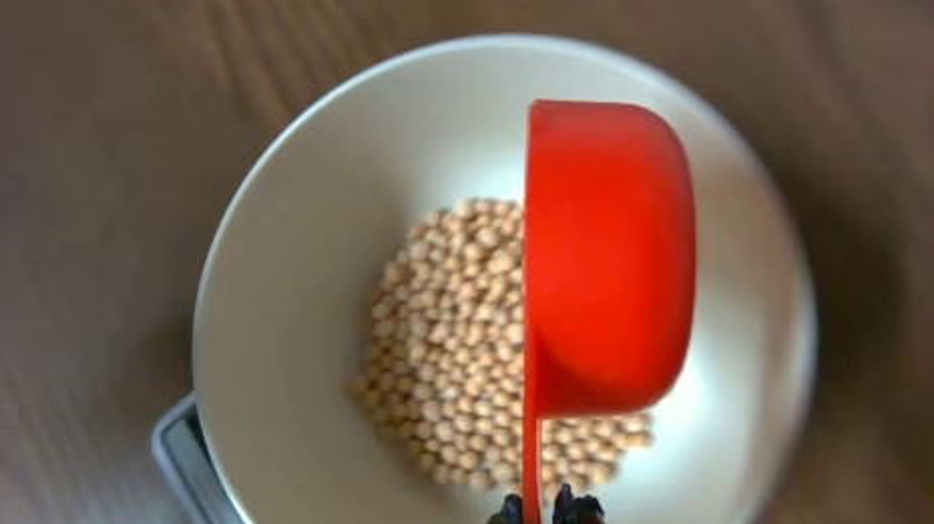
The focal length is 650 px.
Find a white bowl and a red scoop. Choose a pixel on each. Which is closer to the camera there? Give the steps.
White bowl: at (404, 143), depth: about 21.6 cm
Red scoop: at (609, 231), depth: about 10.3 cm
Compare the depths: 10.3 < 21.6
Answer: red scoop
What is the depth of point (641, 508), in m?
0.203
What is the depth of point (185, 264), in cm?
30.2
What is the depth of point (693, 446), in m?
0.207
